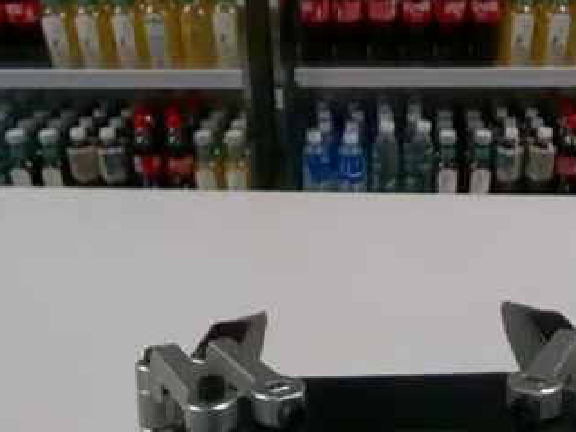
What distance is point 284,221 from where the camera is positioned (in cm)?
55.2

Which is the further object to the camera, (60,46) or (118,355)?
(60,46)

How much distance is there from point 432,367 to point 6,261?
357 mm

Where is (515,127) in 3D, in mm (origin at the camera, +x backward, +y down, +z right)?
(-1323, -204, 527)

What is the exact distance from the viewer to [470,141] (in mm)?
1308

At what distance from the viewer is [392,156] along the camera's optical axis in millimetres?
1332

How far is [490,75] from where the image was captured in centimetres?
120.4

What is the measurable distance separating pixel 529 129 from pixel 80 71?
1002 mm

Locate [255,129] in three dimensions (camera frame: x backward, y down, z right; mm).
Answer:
(-1274, -182, -64)

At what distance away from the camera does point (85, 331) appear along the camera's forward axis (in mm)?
438

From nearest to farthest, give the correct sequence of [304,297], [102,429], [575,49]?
1. [102,429]
2. [304,297]
3. [575,49]

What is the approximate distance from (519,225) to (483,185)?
2.737 ft

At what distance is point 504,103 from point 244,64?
2.199 ft

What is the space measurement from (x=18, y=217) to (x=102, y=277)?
14.7 centimetres

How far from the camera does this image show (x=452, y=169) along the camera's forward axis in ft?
4.327

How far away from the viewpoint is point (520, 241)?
0.500m

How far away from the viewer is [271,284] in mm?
471

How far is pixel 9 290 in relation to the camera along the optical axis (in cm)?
48.9

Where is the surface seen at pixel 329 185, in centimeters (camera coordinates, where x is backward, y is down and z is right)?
(-137.4, -7.1, 9.9)

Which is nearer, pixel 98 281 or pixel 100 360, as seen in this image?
pixel 100 360

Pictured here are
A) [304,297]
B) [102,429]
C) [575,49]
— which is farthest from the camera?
[575,49]

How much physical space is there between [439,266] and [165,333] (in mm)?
215

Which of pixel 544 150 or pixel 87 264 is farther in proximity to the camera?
pixel 544 150
